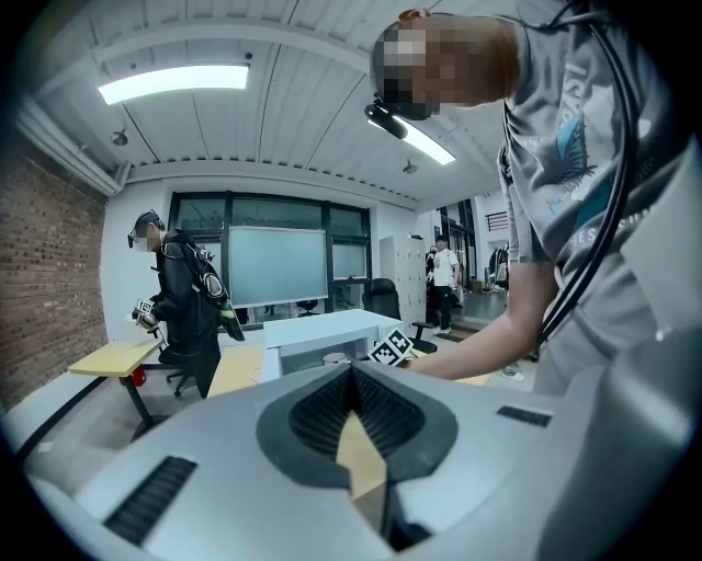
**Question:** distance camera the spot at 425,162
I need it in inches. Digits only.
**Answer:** 86.0

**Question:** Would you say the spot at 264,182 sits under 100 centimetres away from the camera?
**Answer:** nope

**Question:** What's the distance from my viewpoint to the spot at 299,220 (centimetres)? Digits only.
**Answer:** 285.0

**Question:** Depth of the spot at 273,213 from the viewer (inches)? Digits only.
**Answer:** 102.2

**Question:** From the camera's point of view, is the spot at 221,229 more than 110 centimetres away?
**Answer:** yep

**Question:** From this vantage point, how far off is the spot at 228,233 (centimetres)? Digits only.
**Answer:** 215.1

